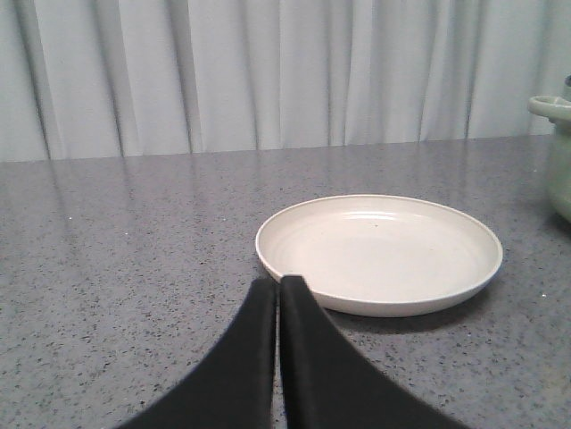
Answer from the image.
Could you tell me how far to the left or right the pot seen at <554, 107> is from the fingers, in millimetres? Right by 230 mm
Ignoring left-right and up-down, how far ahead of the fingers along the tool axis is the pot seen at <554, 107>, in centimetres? 25.6 cm
